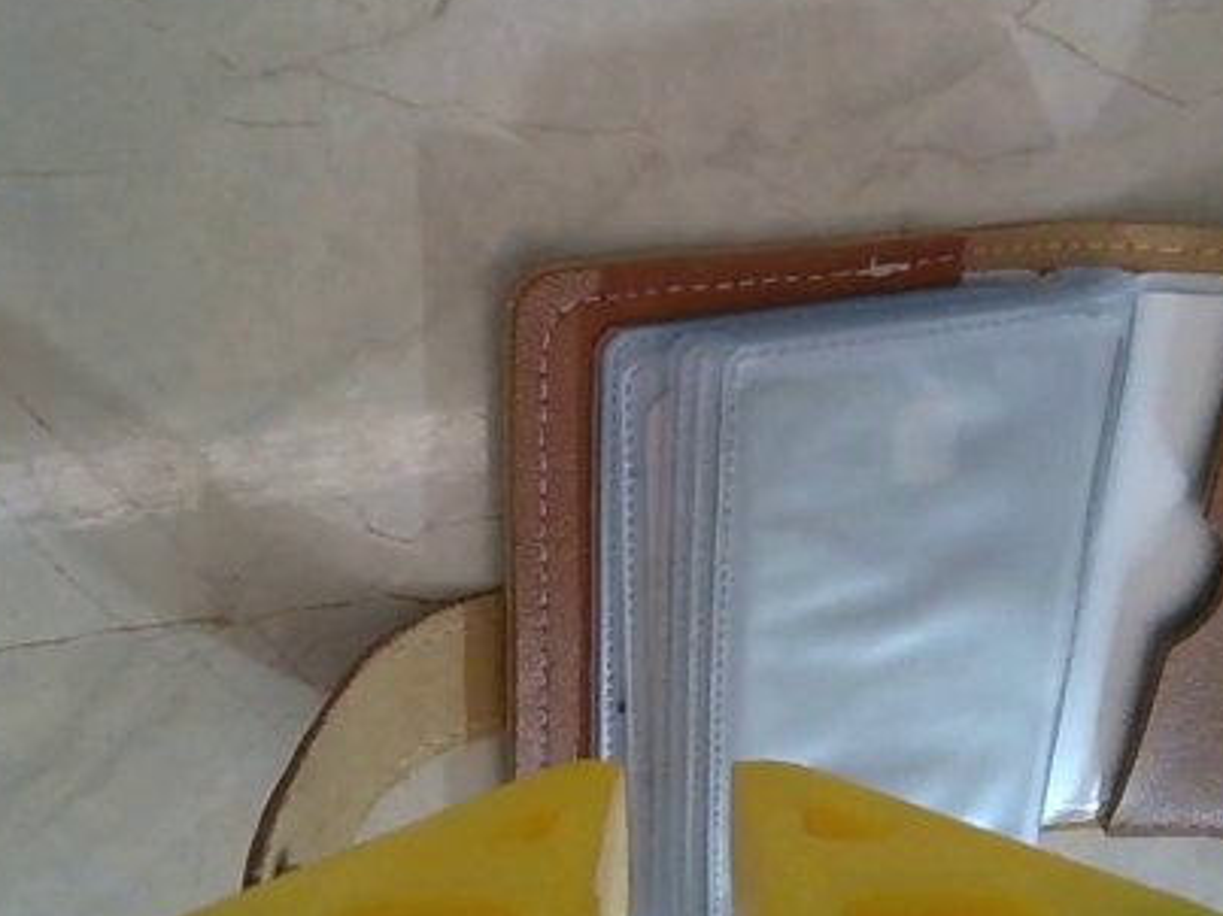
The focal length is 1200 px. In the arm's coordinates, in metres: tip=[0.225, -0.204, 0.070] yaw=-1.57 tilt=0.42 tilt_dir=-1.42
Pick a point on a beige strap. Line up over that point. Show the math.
Beige strap: pixel (420, 699)
Where the gripper would land: (493, 523)
Error right in the picture ≈ -0.010 m
Error up in the picture ≈ -0.023 m
Picture right, in the arm's axes = (cos(yaw), sin(yaw)) = (cos(-1.57), sin(-1.57)) = (0.001, -1.000)
Picture up, in the arm's axes = (-sin(yaw), cos(yaw)) = (1.000, 0.001)
Move = error right × picture right + error up × picture up = -0.010 × (0.001, -1.000) + (-0.023) × (1.000, 0.001) = (-0.023, 0.010) m
Target = tip + move = (0.225, -0.204) + (-0.023, 0.010) = (0.202, -0.194) m
Distance to move = √((-0.023)² + 0.010²) = 0.025 m
Already lined up (within 0.02 m)? 0.025 ≥ 0.02, so no
